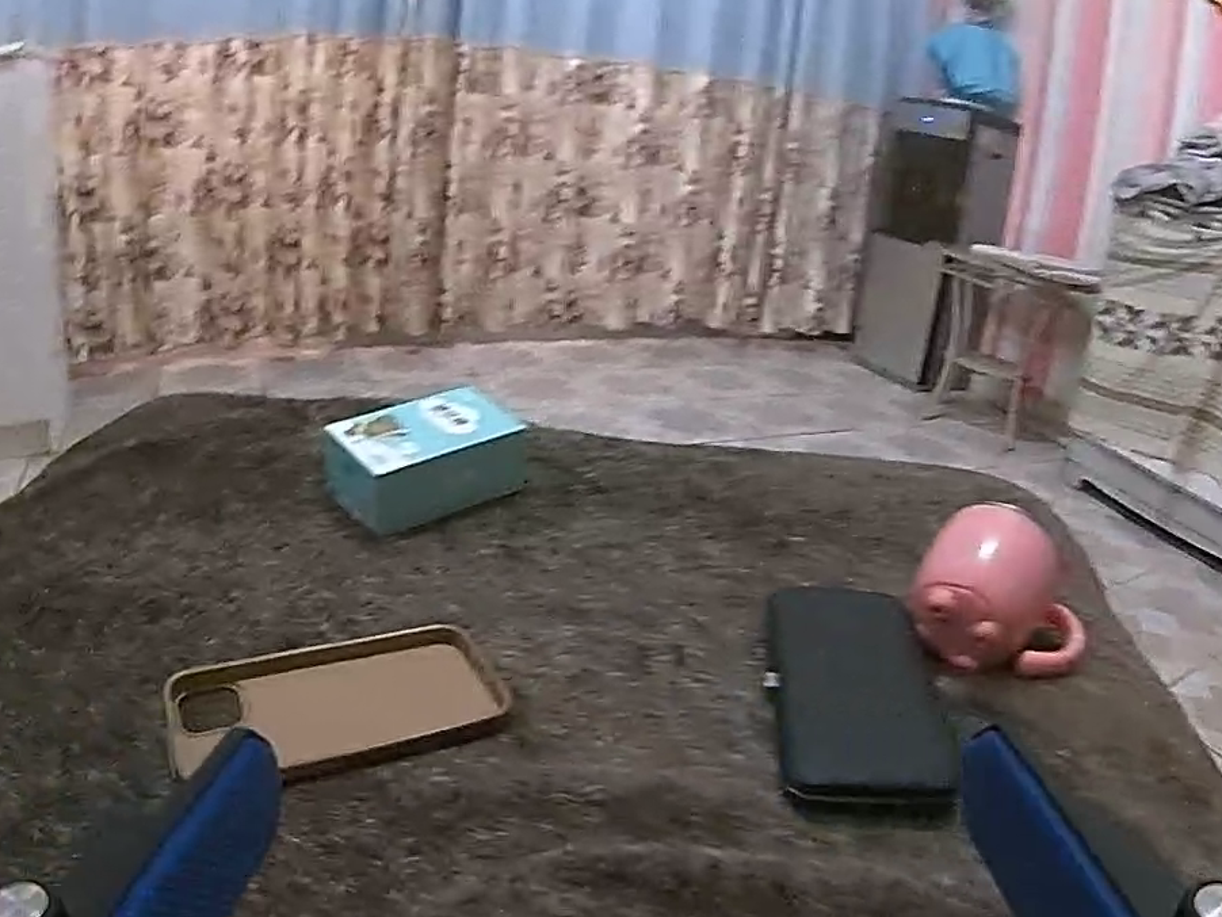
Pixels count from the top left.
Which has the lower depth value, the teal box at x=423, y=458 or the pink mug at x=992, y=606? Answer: pink mug
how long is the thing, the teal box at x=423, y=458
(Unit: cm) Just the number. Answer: 12.9
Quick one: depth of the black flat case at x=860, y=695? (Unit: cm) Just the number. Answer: 36.8
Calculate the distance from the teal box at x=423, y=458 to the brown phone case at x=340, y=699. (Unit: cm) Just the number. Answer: 17.0
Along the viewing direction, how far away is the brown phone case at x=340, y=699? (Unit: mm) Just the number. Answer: 353
